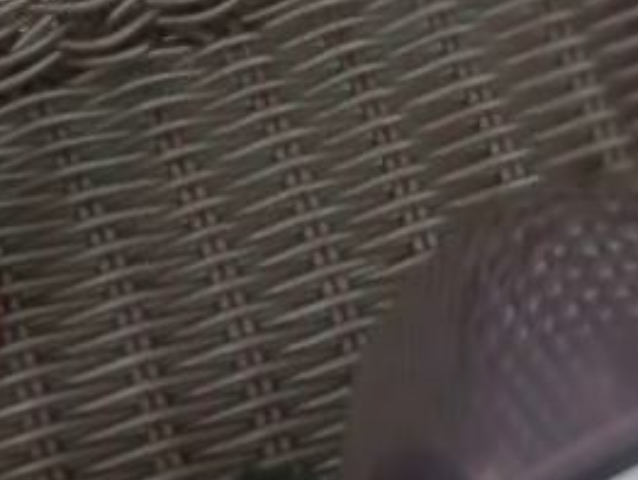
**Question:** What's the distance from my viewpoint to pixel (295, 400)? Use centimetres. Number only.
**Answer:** 28.9

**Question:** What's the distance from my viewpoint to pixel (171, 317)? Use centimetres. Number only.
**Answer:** 29.1

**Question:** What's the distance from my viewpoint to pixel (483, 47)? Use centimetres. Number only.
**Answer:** 30.8

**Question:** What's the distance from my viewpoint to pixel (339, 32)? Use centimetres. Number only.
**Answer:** 30.8

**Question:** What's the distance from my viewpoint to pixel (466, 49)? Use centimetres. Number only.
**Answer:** 30.8

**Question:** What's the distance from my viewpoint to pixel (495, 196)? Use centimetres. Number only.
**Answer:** 30.1

